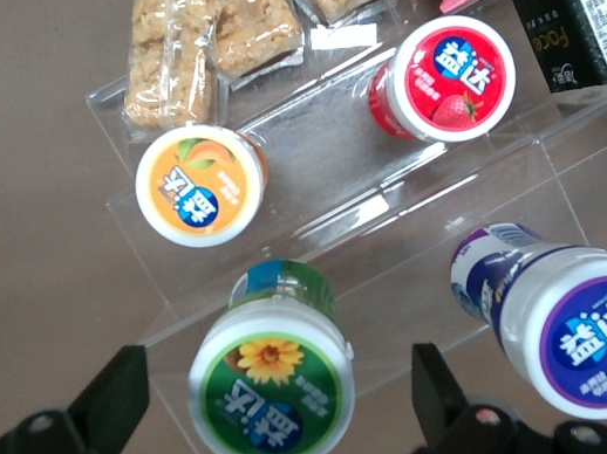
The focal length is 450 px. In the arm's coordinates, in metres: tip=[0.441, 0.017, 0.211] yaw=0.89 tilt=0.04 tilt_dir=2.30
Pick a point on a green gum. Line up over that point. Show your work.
Green gum: pixel (272, 380)
Where the gripper would land: (283, 348)
Error right in the picture ~ -0.003 m
Error up in the picture ~ -0.005 m
Picture right, in the arm's axes = (cos(yaw), sin(yaw)) = (cos(0.89), sin(0.89)) = (0.629, 0.777)
Picture up, in the arm's axes = (-sin(yaw), cos(yaw)) = (-0.777, 0.629)
Move = error right * picture right + error up * picture up = -0.003 * (0.629, 0.777) + (-0.005) * (-0.777, 0.629) = (0.002, -0.005) m
Goal = tip + move = (0.441, 0.017) + (0.002, -0.005) = (0.443, 0.012) m
Length of the move = sqrt(0.002**2 + (-0.005)**2) = 0.005 m
Lined up already (within 0.02 m)? 0.005 < 0.02, so yes
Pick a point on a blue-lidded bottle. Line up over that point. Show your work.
Blue-lidded bottle: pixel (582, 316)
Where the gripper would land: (283, 348)
Error right in the picture ~ 0.097 m
Error up in the picture ~ 0.013 m
Picture right, in the arm's axes = (cos(yaw), sin(yaw)) = (cos(0.89), sin(0.89)) = (0.629, 0.777)
Picture up, in the arm's axes = (-sin(yaw), cos(yaw)) = (-0.777, 0.629)
Move = error right * picture right + error up * picture up = 0.097 * (0.629, 0.777) + 0.013 * (-0.777, 0.629) = (0.051, 0.084) m
Goal = tip + move = (0.441, 0.017) + (0.051, 0.084) = (0.492, 0.101) m
Length of the move = sqrt(0.051**2 + 0.084**2) = 0.098 m
Lined up already (within 0.02 m)? 0.098 >= 0.02, so no
